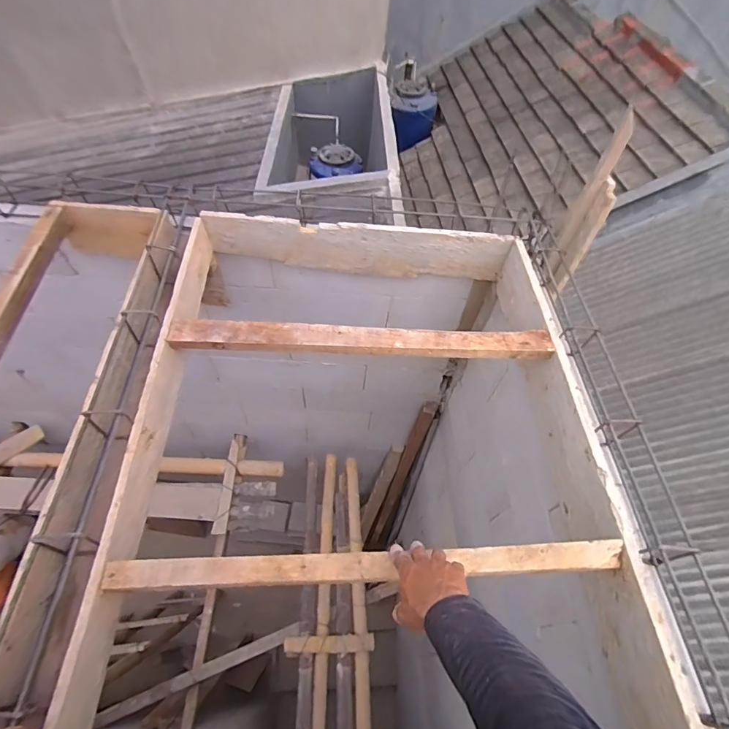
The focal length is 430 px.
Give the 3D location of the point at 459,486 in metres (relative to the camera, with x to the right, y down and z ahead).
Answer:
(0.381, 0.488, 1.770)

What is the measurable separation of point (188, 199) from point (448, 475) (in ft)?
4.850

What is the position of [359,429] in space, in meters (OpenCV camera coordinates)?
(-0.030, 0.336, 2.254)

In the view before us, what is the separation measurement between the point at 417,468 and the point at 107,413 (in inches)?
71.22

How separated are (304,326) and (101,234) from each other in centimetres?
74.7

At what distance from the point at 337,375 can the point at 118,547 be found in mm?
1160

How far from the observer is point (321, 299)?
1399mm

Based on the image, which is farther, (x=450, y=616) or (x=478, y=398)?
(x=478, y=398)

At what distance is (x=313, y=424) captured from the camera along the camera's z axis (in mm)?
2284

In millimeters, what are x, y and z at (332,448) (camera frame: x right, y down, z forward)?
(-180, 470, 2441)

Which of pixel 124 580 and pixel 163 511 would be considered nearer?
pixel 124 580

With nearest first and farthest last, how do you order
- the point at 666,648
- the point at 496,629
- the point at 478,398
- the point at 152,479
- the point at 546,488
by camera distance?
1. the point at 496,629
2. the point at 666,648
3. the point at 152,479
4. the point at 546,488
5. the point at 478,398

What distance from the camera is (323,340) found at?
2.998 feet

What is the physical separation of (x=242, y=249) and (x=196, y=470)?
1.475 metres

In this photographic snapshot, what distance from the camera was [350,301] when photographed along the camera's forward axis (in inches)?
54.81

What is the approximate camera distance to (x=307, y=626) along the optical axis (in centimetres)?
182.8

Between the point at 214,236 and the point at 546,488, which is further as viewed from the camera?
the point at 214,236

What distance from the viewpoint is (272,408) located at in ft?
7.017

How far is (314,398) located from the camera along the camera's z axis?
2036 mm

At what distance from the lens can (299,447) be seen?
244.0 centimetres

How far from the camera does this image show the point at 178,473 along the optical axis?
2235mm

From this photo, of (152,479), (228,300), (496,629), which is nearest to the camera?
(496,629)

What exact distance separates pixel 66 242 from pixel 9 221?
21.1cm
